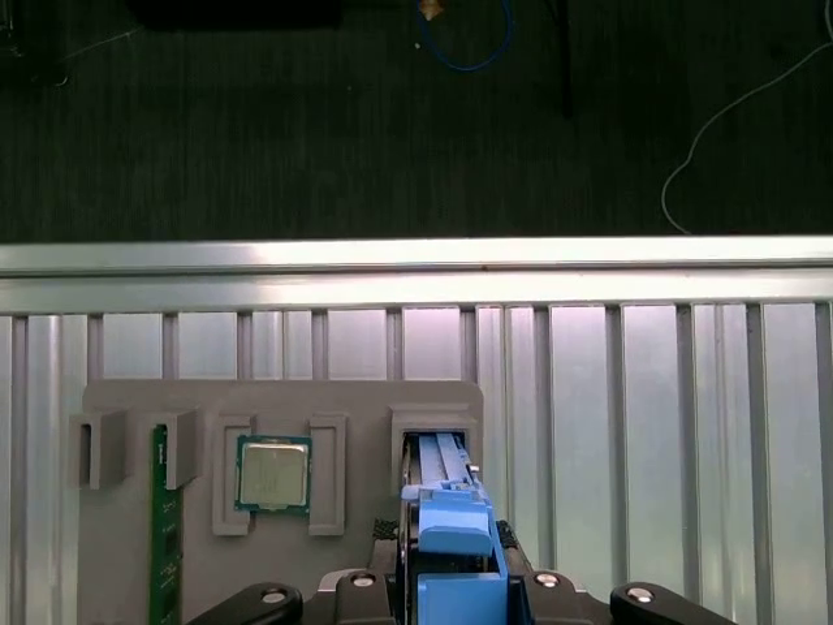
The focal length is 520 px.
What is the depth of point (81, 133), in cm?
108.6
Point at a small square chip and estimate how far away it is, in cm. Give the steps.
Location: (273, 462)
Edges: (272, 510), (274, 437)
Span in pixels = sqrt((274 - 272)^2 + (510 - 437)^2) = 73 px
True span: about 3.5 cm
Depth = focal length * true span / span in pixels = 520 * 3.5 / 73 = 24.9 cm
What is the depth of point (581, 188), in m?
1.125
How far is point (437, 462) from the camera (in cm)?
19.3
